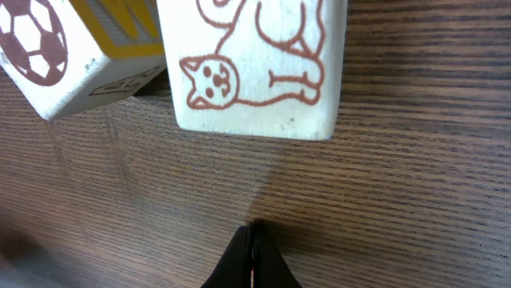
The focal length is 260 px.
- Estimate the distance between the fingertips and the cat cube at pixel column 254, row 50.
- 3in
